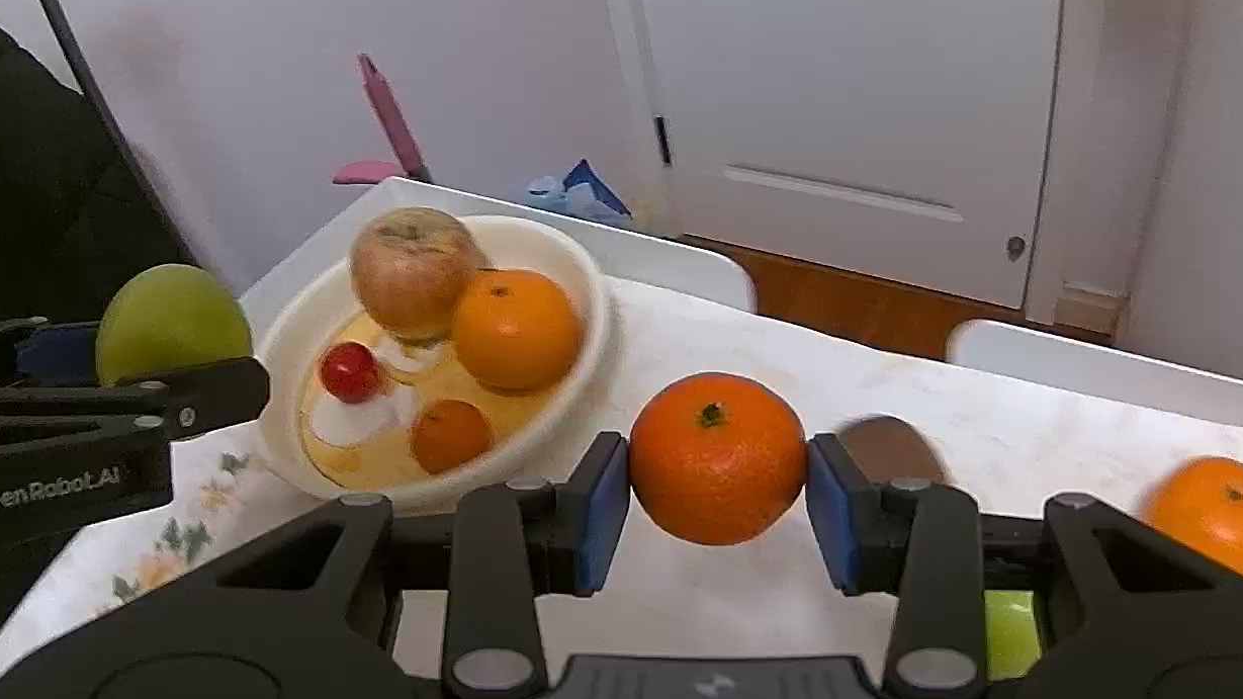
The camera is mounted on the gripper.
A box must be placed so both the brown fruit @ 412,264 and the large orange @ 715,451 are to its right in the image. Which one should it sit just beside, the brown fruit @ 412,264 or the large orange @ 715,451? the brown fruit
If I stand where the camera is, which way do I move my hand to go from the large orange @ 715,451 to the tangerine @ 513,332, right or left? left
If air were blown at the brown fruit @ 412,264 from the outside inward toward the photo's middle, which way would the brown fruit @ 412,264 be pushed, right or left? right
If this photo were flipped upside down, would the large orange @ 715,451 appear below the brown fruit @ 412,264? no
